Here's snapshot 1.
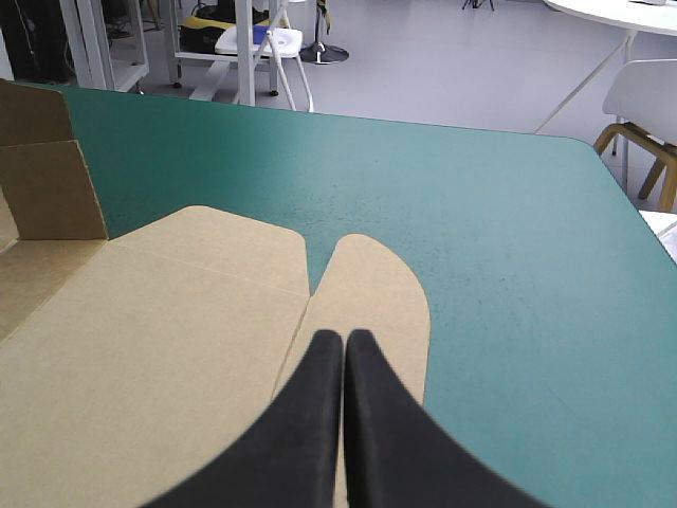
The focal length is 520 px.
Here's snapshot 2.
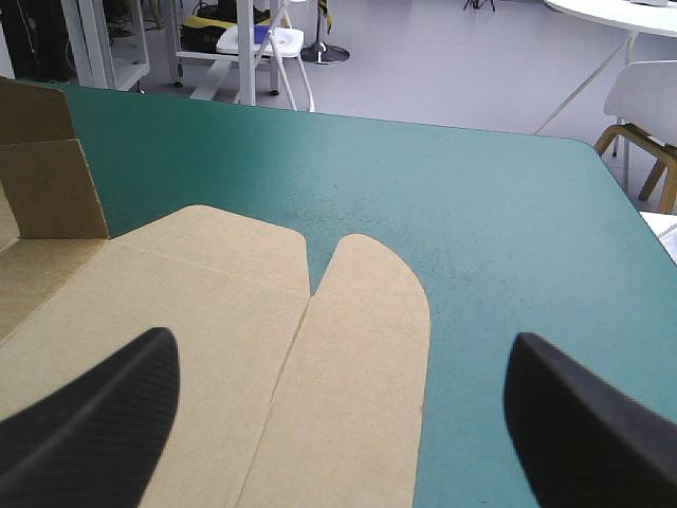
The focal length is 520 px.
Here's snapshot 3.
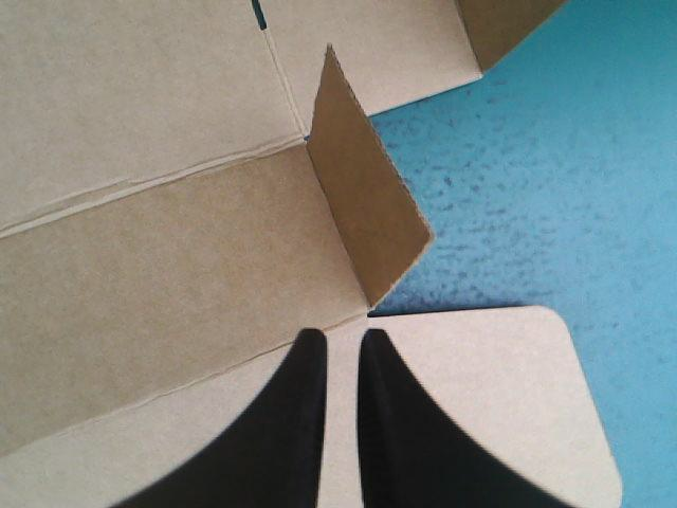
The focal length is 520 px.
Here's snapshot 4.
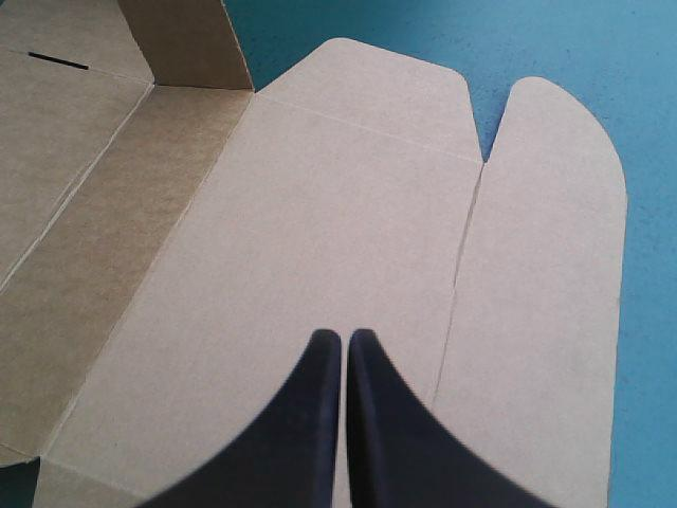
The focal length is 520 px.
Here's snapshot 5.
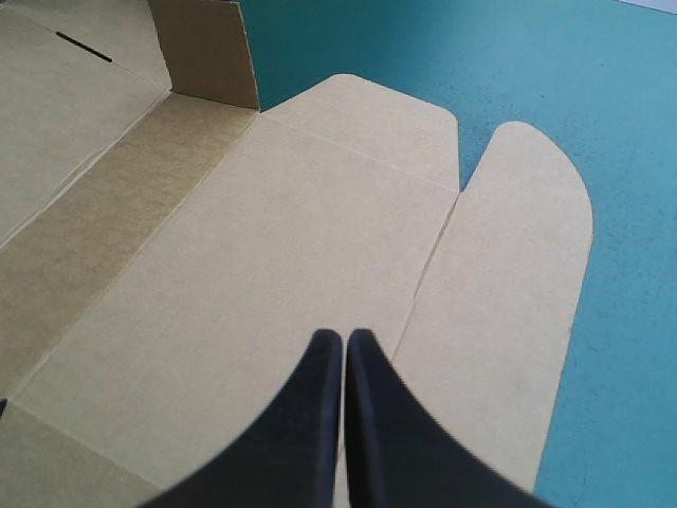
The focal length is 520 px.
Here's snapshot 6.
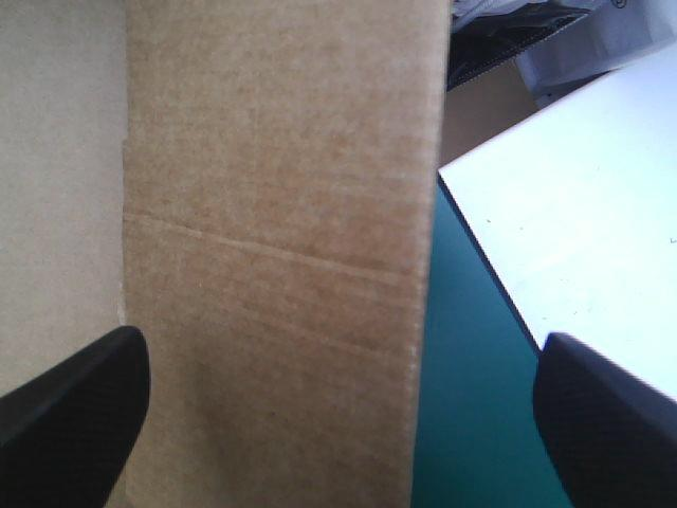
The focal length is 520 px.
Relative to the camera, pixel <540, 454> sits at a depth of 226 millimetres.
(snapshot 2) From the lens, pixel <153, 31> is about 3219 millimetres away.
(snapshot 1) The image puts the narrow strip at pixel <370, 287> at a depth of 454 millimetres.
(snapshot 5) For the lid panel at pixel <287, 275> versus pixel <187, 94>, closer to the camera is the lid panel at pixel <287, 275>.
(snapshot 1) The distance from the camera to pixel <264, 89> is 2758 millimetres.
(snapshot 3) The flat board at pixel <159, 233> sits 263 millimetres from the camera.
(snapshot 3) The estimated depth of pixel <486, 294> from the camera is 286 millimetres.
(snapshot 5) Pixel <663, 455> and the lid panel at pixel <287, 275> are 246 millimetres apart.
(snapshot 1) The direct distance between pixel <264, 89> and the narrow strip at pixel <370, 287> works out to 2469 millimetres.
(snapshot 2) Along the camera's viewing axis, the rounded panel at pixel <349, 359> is 384 millimetres out.
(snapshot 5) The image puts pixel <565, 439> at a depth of 301 millimetres.
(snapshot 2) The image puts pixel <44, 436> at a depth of 75 millimetres.
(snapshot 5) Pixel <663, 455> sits 299 millimetres from the camera.
